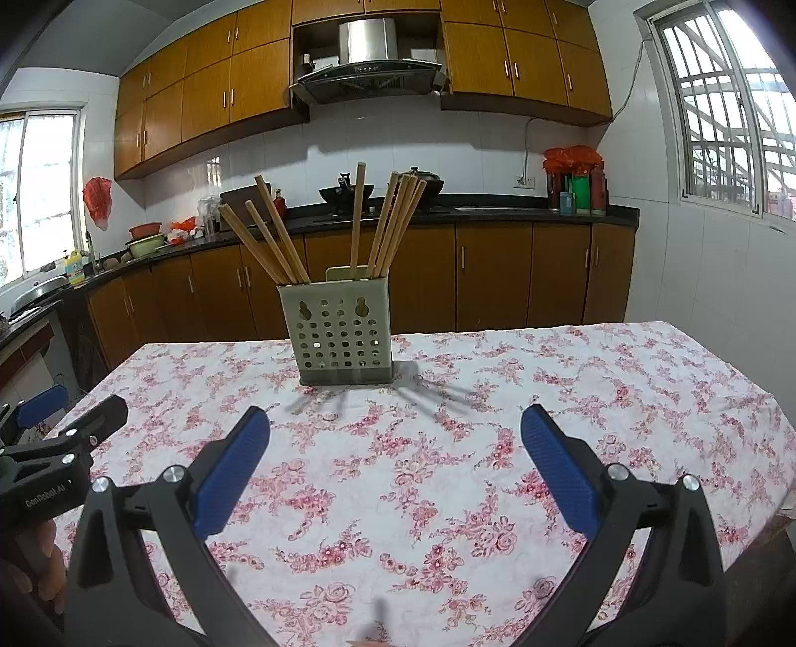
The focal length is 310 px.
* **width (the pale perforated utensil holder located at (338, 322)) (centimeters):** 13
* **distance from camera to the pale perforated utensil holder located at (338, 322) (centimeters):** 37
